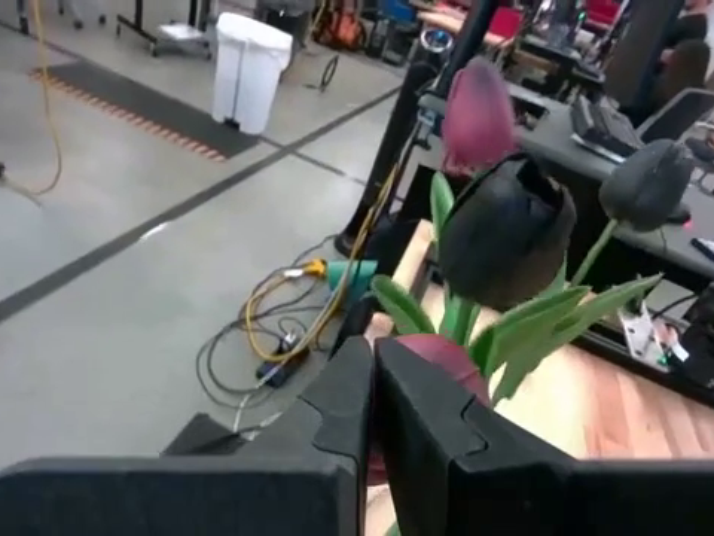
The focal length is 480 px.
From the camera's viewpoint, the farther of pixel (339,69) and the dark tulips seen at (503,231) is pixel (339,69).
